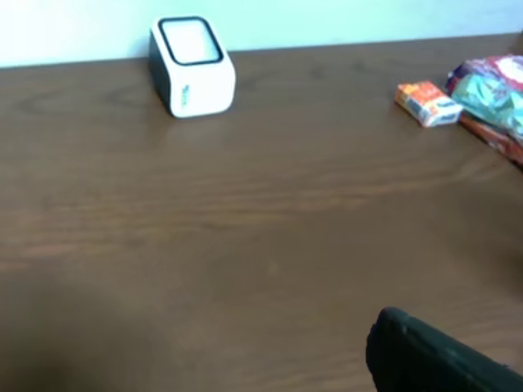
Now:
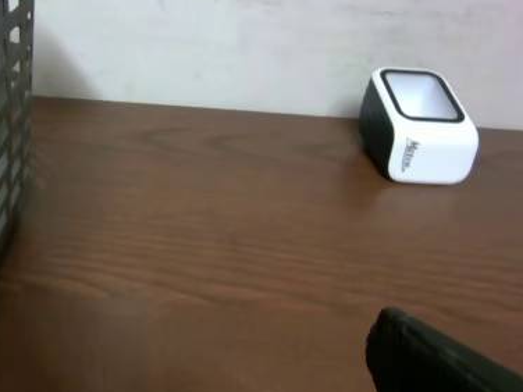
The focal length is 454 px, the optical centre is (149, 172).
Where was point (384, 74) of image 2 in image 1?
[161, 23]
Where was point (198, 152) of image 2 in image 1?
[9, 118]
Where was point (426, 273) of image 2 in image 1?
[195, 197]
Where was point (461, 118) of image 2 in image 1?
[221, 58]
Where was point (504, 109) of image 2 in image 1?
[264, 33]
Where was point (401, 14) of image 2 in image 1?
out of view
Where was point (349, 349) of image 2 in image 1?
[136, 274]
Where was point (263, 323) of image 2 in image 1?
[72, 270]
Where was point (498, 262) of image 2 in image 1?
[246, 175]
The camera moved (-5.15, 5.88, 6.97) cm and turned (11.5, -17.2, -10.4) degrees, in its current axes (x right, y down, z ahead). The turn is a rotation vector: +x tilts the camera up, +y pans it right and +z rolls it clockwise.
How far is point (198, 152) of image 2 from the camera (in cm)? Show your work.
Same point in image 1: (9, 118)
Lens distortion: small
Without the rotation = (9, 118) rotated by (-11.5, 17.2, 10.4) degrees = (153, 199)
Parallax in y = 199 − 152 = 47 px
Pixels from centre = 199 − 172 = 27 px
Depth = (focal length × move down − pixels from centre × move ahead) ÷ parallax = (454 × 5.88 − 27 × 6.97) ÷ 47 = (2669.52 − 188.19) ÷ 47 = 2481.33 ÷ 47 = 52.8 cm
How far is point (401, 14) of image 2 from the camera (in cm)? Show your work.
Same point in image 1: out of view, so can't triangulate
Depth ≈ 55.8 cm
